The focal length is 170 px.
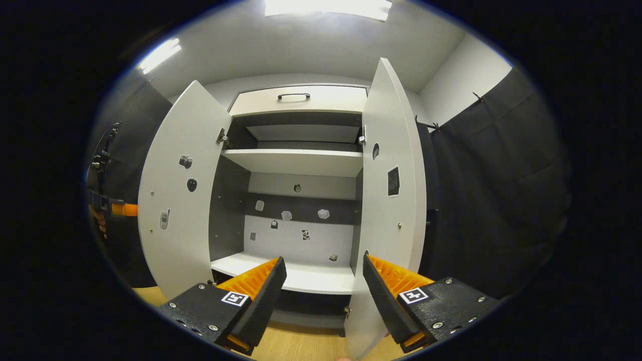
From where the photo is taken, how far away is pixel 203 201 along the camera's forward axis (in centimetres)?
43.4

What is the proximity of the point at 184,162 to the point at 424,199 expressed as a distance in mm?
553

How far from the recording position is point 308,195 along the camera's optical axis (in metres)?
0.790

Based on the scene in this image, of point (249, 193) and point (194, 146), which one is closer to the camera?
point (194, 146)

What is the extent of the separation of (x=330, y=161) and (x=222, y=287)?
1.746ft

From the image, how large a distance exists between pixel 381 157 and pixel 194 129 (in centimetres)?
54.2

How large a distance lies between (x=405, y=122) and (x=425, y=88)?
2.537m

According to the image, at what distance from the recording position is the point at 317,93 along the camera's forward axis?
522mm

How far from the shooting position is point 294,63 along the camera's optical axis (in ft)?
5.027

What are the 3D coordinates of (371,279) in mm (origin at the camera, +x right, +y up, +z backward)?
(42, -90, -109)

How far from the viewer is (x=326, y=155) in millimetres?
512

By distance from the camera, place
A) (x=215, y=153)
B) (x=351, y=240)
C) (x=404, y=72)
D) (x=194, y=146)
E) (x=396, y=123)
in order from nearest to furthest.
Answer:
(x=396, y=123)
(x=194, y=146)
(x=215, y=153)
(x=351, y=240)
(x=404, y=72)

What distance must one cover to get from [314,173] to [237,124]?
0.444m

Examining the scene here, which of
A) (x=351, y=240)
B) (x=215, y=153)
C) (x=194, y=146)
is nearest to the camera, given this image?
(x=194, y=146)

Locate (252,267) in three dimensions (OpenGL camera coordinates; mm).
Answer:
(-277, -375, -519)

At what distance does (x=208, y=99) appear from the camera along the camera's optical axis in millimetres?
386

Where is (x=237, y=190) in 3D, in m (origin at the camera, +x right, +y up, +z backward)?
(-0.394, -0.033, -0.677)

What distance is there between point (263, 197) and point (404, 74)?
8.091 ft

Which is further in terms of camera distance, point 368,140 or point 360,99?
point 360,99

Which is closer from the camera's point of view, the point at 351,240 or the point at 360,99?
the point at 360,99

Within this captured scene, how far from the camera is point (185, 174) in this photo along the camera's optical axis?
0.334 m

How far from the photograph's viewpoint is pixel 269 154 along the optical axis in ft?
1.707

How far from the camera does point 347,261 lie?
27.66 inches
